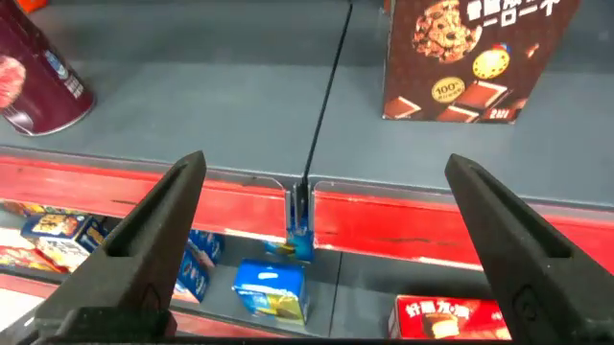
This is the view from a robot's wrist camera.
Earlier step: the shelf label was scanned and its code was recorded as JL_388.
Input: Check whether the spot at (244, 280) lies at a greater depth than the can seen at (38, 78).
Output: yep
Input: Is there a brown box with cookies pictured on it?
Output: Yes, there is.
Input: Figure out whether the spot at (195, 65) or the spot at (87, 171) is nearer the camera. Reply in plain English.
Output: Should be the spot at (87, 171).
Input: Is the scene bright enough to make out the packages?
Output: Yes, the scene is lit well enough to see the packages, though the fine detail is a little soft.
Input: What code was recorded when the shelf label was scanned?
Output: JL_388
Input: Kindly provide the distance between the spot at (195, 65) and the can seen at (38, 78). Roughly is fine. Reply in plain English.
Output: ~125 mm
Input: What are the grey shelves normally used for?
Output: They are used to hold and display products.
